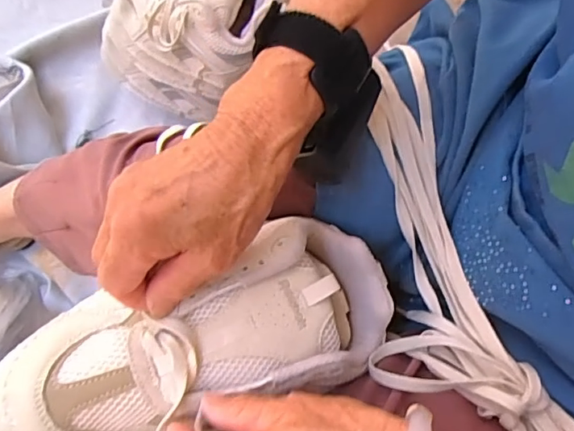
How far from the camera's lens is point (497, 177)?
30.5 cm

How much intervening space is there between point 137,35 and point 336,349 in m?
0.476

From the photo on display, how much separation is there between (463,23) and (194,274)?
25.1 centimetres

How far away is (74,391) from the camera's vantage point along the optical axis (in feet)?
0.867

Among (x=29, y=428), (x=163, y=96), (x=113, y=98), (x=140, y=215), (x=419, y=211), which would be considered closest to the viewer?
(x=140, y=215)

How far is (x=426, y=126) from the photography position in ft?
1.131

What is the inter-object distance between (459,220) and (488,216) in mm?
27

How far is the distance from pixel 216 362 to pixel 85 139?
1.801 feet

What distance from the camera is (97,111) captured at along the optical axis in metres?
0.737

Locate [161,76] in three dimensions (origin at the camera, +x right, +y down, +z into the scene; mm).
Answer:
(-158, -174, 631)

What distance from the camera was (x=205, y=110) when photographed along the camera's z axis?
66.7 centimetres

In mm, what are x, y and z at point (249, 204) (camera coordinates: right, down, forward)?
(-18, -5, 242)

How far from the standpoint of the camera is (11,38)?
2.530 ft

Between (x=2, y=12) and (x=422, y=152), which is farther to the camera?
(x=2, y=12)

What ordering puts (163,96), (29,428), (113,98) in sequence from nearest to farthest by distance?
(29,428) → (163,96) → (113,98)

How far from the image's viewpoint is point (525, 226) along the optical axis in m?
0.289

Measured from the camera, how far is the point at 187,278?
260 millimetres

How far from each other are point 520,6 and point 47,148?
0.613 m

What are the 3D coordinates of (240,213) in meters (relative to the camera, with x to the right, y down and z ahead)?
(-0.022, -0.001, 0.242)

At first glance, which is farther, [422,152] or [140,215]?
[422,152]

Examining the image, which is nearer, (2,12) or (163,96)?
(163,96)

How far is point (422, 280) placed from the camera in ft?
1.125

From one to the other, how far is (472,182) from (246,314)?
0.166m
